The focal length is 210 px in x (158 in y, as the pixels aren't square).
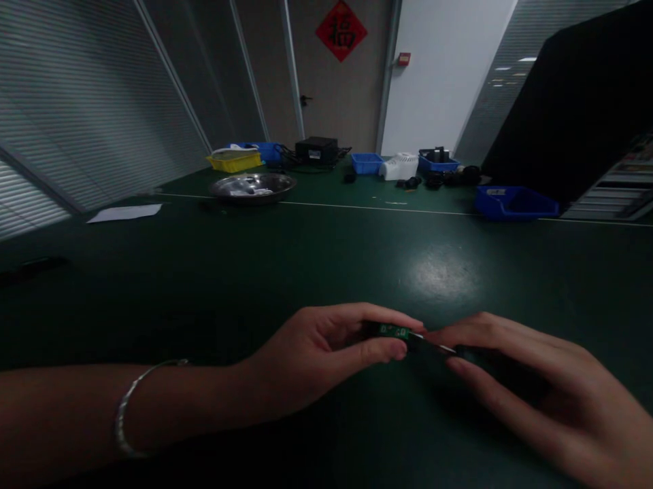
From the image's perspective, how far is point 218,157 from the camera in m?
0.737

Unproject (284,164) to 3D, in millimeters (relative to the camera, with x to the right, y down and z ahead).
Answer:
(-152, -393, 779)

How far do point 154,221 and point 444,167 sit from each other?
0.850m

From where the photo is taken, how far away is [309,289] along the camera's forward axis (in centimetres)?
59.0

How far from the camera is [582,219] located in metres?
0.401

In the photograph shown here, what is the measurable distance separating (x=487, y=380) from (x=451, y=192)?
597 millimetres

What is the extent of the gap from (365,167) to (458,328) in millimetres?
687

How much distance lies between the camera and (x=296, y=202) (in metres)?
0.521

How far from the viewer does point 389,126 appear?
8.211 ft

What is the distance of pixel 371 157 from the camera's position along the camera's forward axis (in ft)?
2.505

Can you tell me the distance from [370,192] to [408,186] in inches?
5.13

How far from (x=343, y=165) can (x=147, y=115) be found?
1937 mm

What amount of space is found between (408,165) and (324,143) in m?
0.357

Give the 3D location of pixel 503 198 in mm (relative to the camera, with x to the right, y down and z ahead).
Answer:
(423, -145, 451)

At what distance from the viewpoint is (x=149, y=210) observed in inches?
20.06

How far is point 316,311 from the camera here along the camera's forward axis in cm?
16.1

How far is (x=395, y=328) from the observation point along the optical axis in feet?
0.525

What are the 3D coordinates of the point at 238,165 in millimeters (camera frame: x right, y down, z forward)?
(-296, -362, 743)
